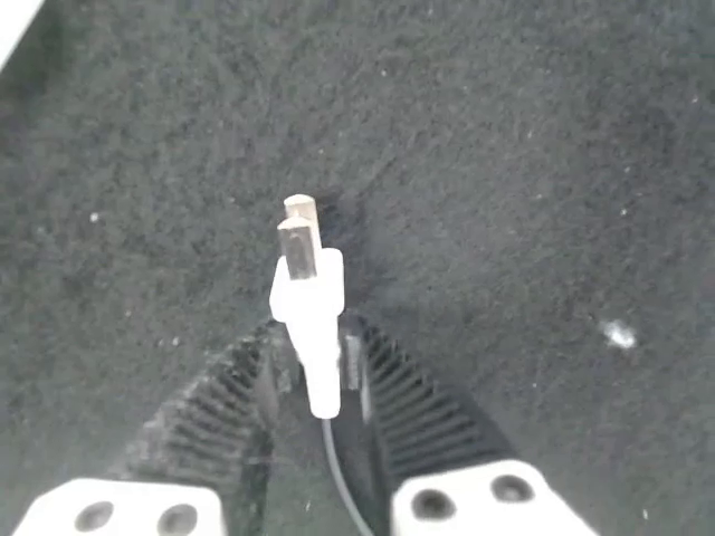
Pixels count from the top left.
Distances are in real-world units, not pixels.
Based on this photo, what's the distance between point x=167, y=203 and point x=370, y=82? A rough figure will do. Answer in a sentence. Taking depth into account, point x=167, y=203 and point x=370, y=82 are 0.05 m apart.
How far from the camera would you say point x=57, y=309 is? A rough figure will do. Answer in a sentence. The camera is separated from point x=57, y=309 by 0.12 m.
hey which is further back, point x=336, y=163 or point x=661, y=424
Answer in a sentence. Of the two, point x=336, y=163 and point x=661, y=424, the farther is point x=661, y=424.
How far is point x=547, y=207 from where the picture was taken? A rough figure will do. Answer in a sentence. The distance from the camera to point x=547, y=207 comes out to 0.12 m.
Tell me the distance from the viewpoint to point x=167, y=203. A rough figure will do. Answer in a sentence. Point x=167, y=203 sits 0.11 m from the camera.
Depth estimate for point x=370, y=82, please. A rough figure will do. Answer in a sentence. The distance from the camera to point x=370, y=82 is 0.11 m.
